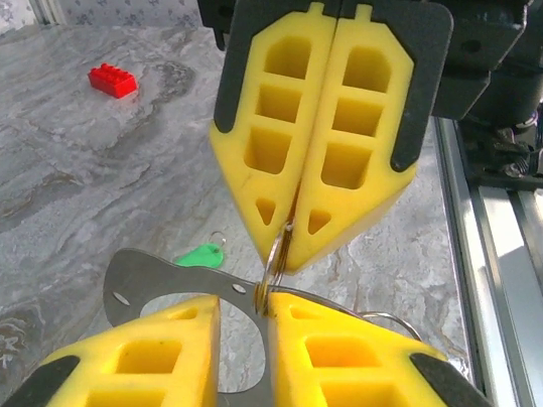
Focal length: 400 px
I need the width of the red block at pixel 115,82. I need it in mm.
35 millimeters

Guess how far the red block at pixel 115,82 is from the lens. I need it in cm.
49.8 centimeters

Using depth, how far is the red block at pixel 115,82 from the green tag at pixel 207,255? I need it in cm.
29.5 centimeters

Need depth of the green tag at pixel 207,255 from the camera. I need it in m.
0.299 meters

